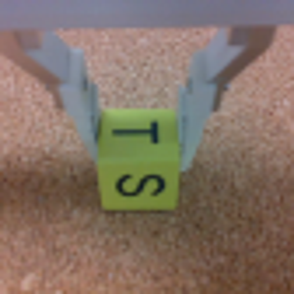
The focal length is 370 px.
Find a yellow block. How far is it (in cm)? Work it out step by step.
Location: (138, 152)
Edge pixels: (138, 110), (138, 208)
Apparent span = 208 - 110 = 98 px
Physical span ≈ 4.7 cm
Depth = focal length * physical span / apparent span = 370 * 4.7 / 98 = 17.7 cm
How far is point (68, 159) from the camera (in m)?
0.196
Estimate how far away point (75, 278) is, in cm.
15.2
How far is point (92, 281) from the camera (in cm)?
15.1
